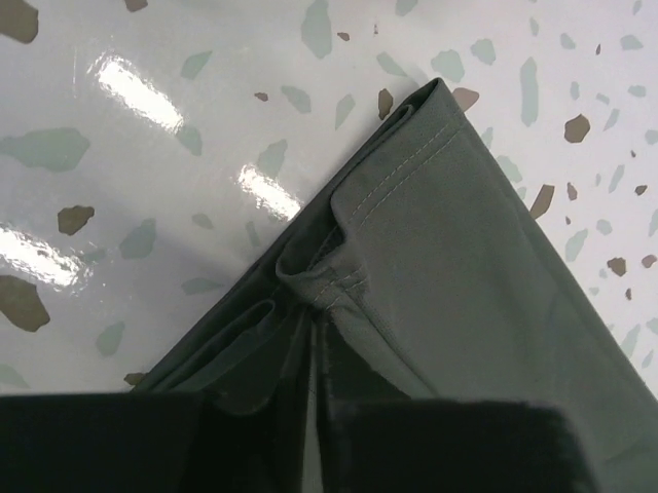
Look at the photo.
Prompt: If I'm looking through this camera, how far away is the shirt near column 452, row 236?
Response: Its depth is about 19.0 cm.

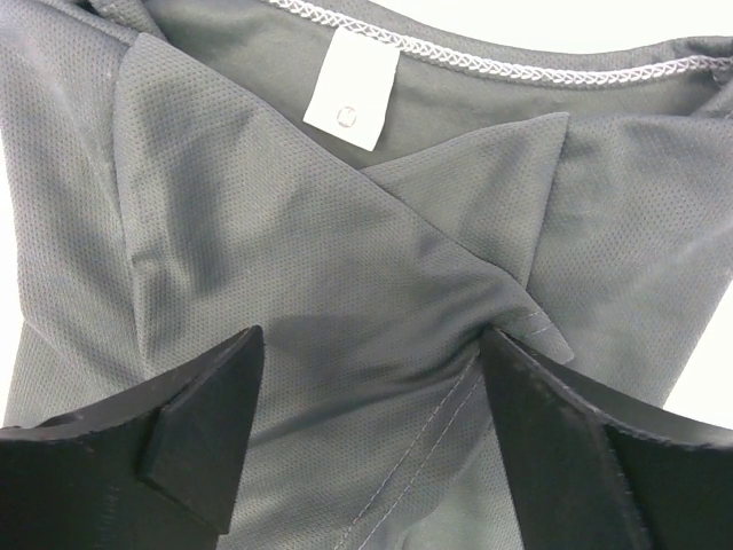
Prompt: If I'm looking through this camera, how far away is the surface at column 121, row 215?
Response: Its depth is about 14.8 cm.

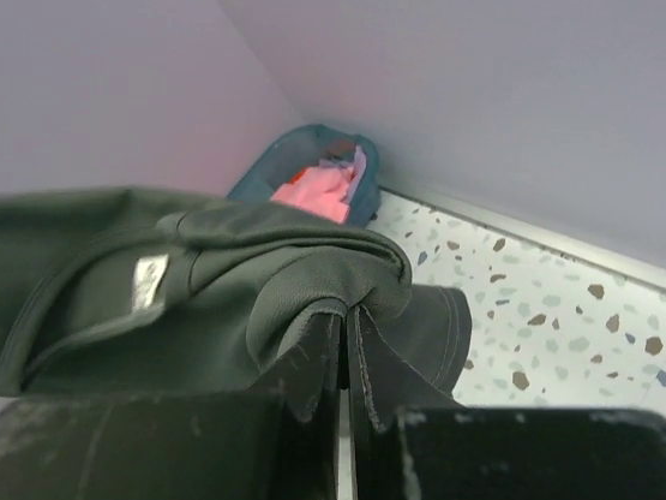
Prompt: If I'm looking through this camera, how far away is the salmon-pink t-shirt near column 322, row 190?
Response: Its depth is about 66.9 cm.

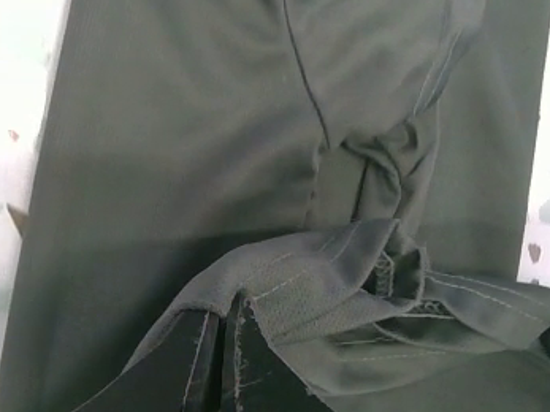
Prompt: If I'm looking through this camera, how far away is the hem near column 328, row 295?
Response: Its depth is about 17.3 cm.

